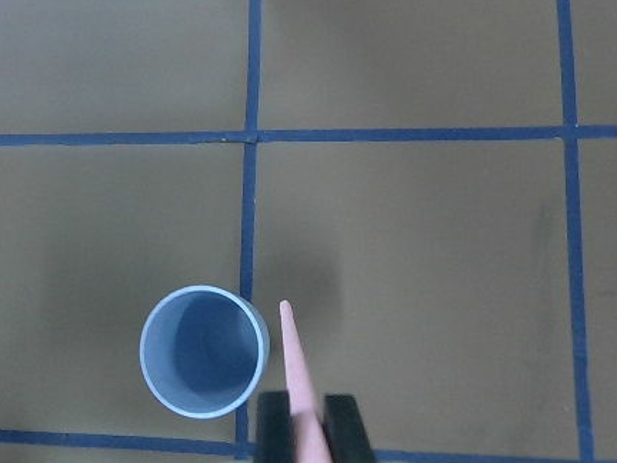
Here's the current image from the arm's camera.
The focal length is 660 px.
<question>From the camera, how far is point (119, 22)? A rough figure will do.</question>
<answer>545 millimetres</answer>
<question>From the camera, how far is point (273, 62)? A rough figure will do.</question>
<answer>532 millimetres</answer>
<question>From the camera, how far is point (129, 265)? A rough figure will do.</question>
<answer>525 millimetres</answer>
<question>From the camera, how far is point (152, 357)? A rough figure will do.</question>
<answer>424 millimetres</answer>
<question>From the camera, how far is point (306, 170)? A rough figure will do.</question>
<answer>522 millimetres</answer>
<question>From the camera, how far is point (434, 6)? A rough figure will do.</question>
<answer>527 millimetres</answer>
<question>How much distance separates the camera from point (106, 200)? A rough figure will do.</question>
<answer>531 millimetres</answer>
